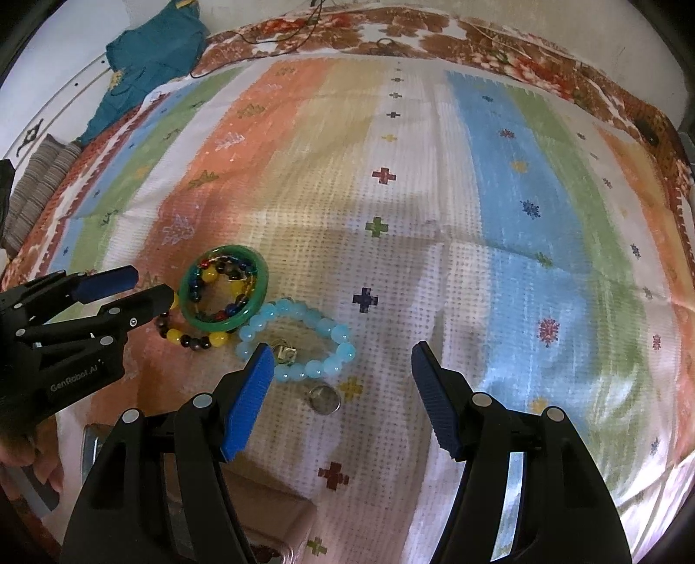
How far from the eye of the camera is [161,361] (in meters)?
0.167

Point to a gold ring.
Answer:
(285, 354)

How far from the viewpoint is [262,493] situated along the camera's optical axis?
0.411 feet

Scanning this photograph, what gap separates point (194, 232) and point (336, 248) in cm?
13.7

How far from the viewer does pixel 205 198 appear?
23.0cm

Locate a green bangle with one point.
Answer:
(260, 277)

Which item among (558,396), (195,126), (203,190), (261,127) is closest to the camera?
(558,396)

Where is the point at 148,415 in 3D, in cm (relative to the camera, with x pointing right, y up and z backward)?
(-15.6, -10.4, -14.8)

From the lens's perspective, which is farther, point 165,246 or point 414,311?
point 165,246

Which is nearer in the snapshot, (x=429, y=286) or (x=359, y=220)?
(x=429, y=286)

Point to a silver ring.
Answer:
(323, 398)

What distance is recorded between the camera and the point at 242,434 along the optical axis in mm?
72

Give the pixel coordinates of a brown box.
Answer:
[269,511]

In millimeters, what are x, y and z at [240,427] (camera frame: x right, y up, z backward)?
(-35, -47, -73)

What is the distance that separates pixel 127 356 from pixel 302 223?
192mm

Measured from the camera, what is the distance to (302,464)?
136mm

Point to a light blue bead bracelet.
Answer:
[323, 326]

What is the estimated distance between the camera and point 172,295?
14.2cm

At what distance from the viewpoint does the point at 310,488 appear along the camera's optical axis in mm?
129

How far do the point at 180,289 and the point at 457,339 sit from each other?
205mm

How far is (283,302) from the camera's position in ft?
0.584

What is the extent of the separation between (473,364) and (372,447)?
0.081 metres
